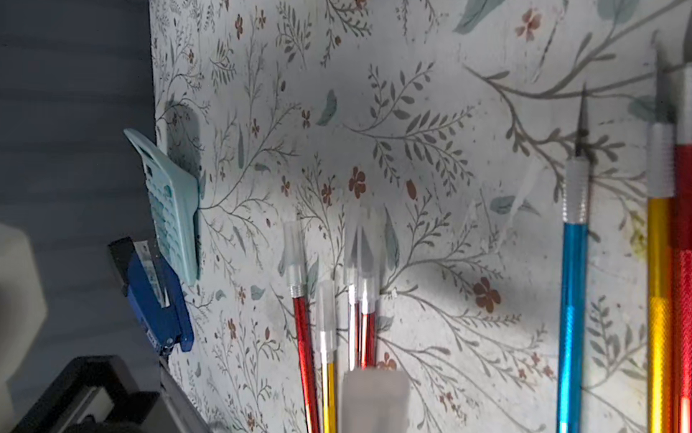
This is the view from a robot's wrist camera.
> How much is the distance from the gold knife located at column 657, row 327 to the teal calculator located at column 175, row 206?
47 centimetres
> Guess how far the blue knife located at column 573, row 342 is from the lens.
15 centimetres
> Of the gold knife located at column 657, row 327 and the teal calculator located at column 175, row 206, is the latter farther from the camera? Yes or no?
Yes
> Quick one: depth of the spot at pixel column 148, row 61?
69 centimetres
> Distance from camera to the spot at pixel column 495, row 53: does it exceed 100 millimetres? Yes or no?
Yes
